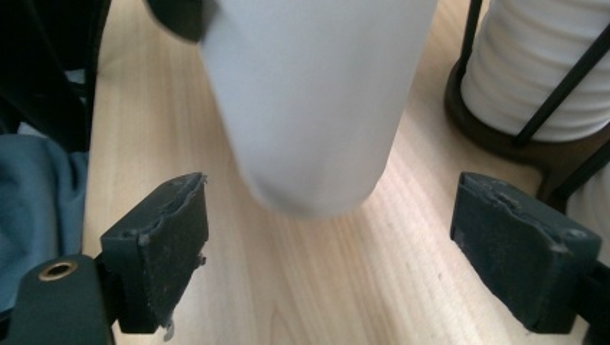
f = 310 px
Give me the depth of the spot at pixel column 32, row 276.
2.4 in.

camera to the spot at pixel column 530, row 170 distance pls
7.6 in.

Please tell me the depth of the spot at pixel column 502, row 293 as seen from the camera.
2.9 in.

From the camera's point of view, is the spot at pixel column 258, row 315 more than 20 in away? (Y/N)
N.

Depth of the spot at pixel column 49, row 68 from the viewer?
13.9 in.

